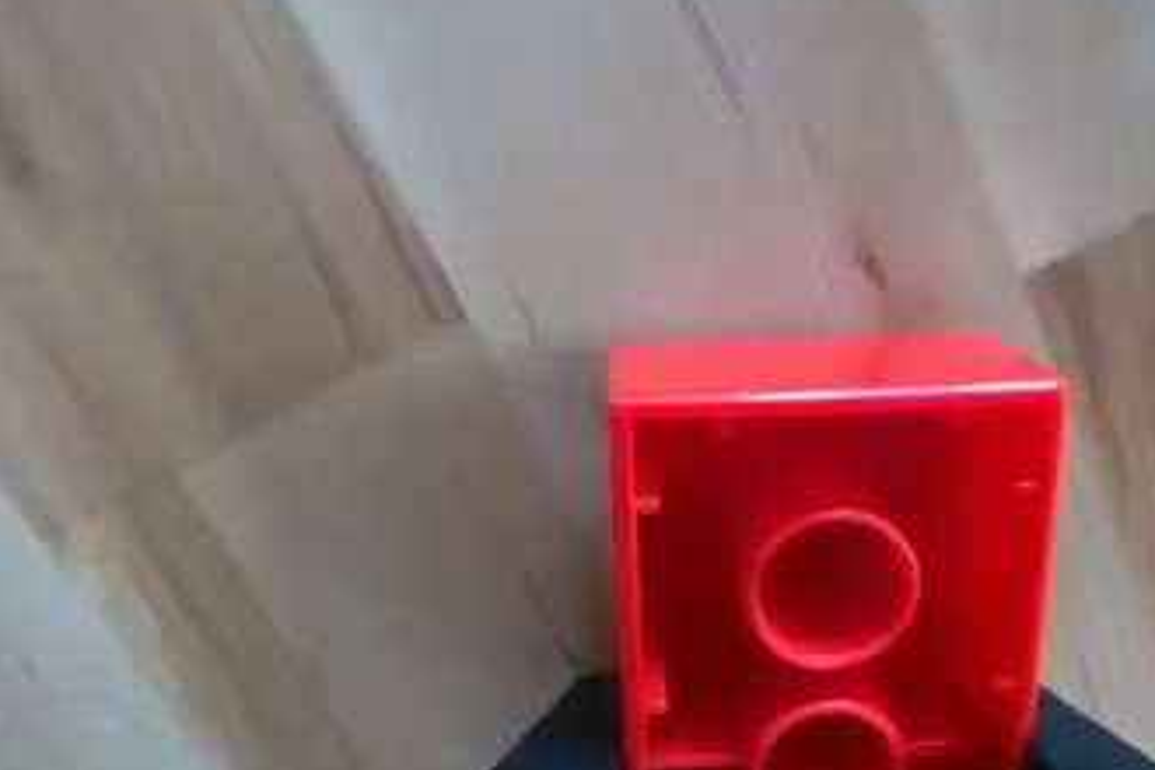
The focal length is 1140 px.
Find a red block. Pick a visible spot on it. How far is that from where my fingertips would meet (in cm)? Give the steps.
Where the fingertips would meet: pixel (799, 725), depth ≈ 10.9 cm
Red block: pixel (831, 687), depth ≈ 8.8 cm
Forward = object depth − fingertip depth = 8.8 − 10.9 = -2.1 cm
Right of the fingertips ≈ 0.0 cm
Down from the fingertips ≈ -0.6 cm
Straight-line distance = √(forward² + right² + down²) = √((-2.1)² + 0.0² + (-0.6)²) = 2.2 cm
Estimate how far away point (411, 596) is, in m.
0.11
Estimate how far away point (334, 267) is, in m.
0.10
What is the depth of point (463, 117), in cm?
9.1
